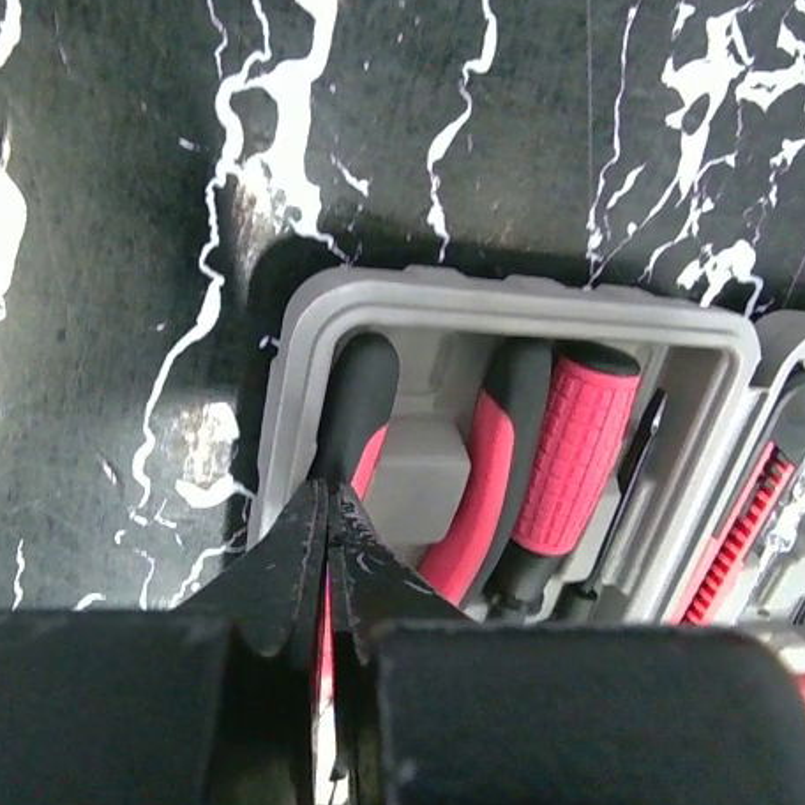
Is the tool kit at (x=611, y=454) neither right of the centre nor in the exact middle of the photo?
A) yes
B) no

B)

Would the tool kit at (x=611, y=454) get closer to the centre if the camera's view shifted left?
A) yes
B) no

B)

